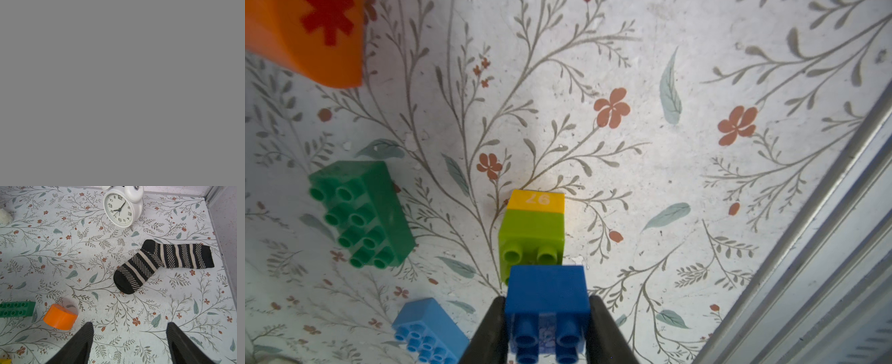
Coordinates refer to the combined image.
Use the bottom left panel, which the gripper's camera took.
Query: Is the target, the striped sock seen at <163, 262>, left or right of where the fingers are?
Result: right
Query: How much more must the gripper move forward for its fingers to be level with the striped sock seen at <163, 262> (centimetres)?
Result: 22 centimetres
